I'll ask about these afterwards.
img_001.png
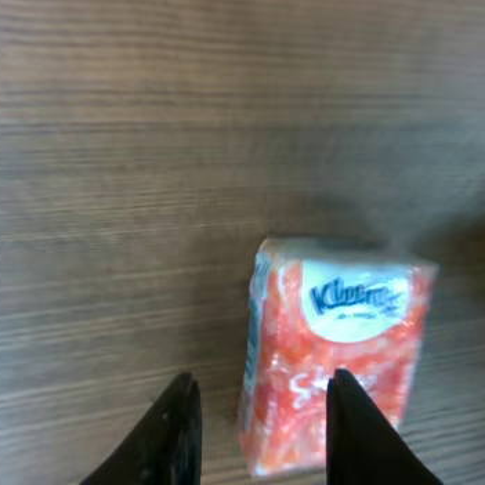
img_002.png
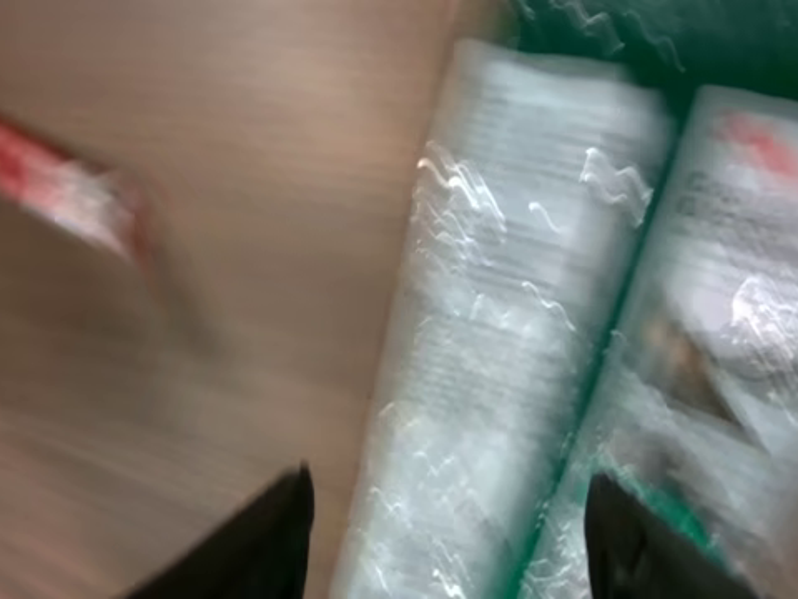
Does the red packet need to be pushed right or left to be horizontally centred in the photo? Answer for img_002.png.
Right
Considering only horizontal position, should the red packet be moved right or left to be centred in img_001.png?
Left
